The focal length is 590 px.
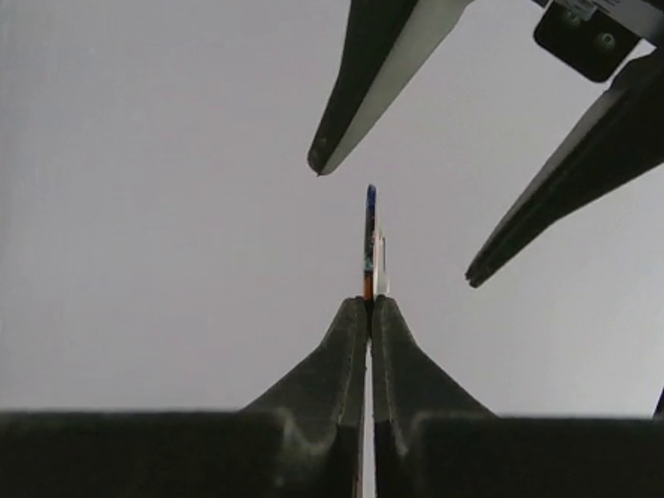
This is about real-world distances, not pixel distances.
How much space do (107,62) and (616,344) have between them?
765 millimetres

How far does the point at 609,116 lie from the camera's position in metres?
0.133

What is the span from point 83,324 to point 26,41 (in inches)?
12.41

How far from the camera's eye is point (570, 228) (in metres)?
0.763

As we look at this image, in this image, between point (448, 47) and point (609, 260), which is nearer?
point (448, 47)

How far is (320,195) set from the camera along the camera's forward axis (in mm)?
704

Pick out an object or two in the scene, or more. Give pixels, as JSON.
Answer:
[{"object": "brooch", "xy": [373, 243]}]

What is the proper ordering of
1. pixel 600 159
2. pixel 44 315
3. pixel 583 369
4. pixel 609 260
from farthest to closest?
pixel 583 369 → pixel 609 260 → pixel 44 315 → pixel 600 159

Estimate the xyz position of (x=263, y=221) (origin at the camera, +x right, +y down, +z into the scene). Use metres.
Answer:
(-0.080, -0.033, 0.704)

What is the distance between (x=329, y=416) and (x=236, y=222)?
24.95 inches

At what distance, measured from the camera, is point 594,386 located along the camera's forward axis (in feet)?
2.845

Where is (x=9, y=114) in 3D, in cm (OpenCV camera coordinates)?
(-32.2, -13.5, 60.6)

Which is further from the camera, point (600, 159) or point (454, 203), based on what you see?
point (454, 203)

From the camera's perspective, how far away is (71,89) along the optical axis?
1.999 ft

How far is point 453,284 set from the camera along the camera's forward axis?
76.8 centimetres

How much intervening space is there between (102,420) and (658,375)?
3.304 feet

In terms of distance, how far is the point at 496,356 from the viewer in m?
0.826

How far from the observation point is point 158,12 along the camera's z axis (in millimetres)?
598
